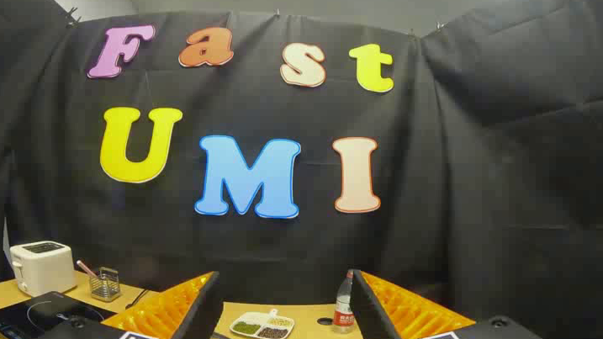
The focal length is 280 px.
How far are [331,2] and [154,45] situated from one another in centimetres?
197.8

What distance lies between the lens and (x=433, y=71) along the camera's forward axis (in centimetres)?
100.5

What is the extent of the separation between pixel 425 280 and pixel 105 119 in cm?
141.3

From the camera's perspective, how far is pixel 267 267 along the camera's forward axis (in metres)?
0.867

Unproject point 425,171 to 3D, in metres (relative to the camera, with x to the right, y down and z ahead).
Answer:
(0.464, 0.009, 0.937)

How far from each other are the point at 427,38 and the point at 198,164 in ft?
3.922

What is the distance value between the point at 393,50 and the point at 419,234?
3.027ft

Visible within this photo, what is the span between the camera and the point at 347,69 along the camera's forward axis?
1.063 metres

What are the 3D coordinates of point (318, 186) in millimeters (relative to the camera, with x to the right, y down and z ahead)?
(60, 67, 945)

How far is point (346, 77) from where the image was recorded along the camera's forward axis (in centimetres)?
105.2

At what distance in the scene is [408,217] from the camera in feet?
2.995

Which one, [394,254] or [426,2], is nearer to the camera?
[394,254]

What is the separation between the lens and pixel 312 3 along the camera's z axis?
222.6 centimetres

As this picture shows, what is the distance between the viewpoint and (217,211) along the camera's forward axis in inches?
34.52

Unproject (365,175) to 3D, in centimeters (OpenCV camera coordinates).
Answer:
(23.4, 2.5, 96.5)

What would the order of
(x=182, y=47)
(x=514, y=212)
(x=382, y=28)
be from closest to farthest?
1. (x=514, y=212)
2. (x=182, y=47)
3. (x=382, y=28)

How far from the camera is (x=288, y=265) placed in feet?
2.878

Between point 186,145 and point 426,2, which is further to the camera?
point 426,2

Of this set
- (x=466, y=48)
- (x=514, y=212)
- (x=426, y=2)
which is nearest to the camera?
(x=514, y=212)

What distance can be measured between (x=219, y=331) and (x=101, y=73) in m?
1.233

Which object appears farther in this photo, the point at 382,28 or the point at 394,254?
the point at 382,28

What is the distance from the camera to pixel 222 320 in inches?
25.75

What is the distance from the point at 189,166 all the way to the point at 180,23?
0.798 metres
